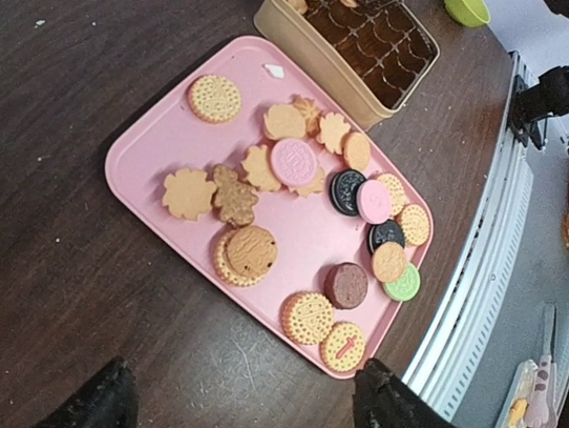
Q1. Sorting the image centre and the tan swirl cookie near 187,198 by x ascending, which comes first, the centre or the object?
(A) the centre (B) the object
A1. B

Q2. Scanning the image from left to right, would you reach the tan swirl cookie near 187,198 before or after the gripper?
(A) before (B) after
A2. A

